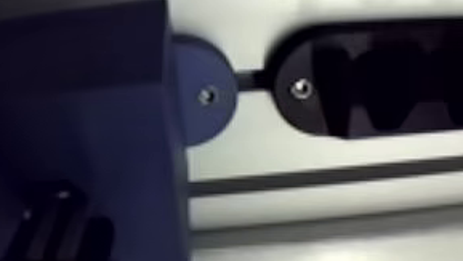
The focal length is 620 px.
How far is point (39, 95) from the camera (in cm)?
16.5
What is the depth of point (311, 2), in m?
0.219
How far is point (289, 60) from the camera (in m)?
0.224
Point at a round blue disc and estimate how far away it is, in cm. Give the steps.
Location: (202, 111)
Edges: (201, 38), (215, 137)
Size in pixels = √((215 - 201)² + (137 - 38)²) = 100 px
Real size ≈ 3.9 cm
Depth = focal length × real size / size in pixels = 620 × 3.9 / 100 = 24.2 cm
